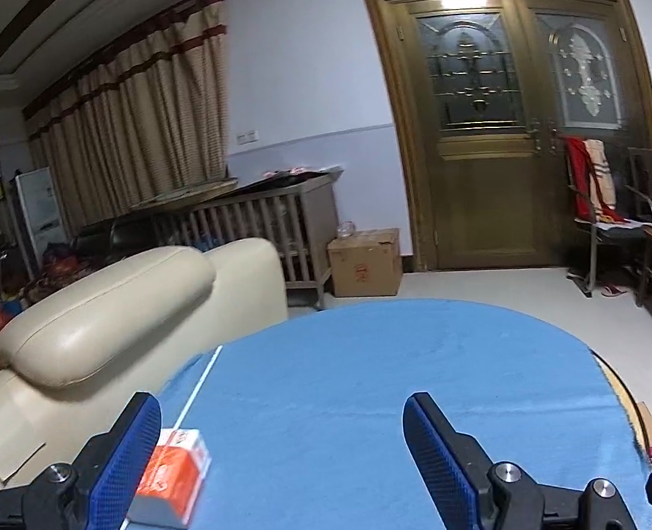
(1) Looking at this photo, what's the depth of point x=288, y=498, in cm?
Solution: 39.3 centimetres
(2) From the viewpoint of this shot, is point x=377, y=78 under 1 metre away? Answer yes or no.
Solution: no
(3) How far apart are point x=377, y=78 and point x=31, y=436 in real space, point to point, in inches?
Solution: 108.4 inches
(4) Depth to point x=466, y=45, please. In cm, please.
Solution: 221.8 centimetres
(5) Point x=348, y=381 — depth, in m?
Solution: 0.630 metres
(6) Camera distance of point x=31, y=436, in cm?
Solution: 37.7 centimetres
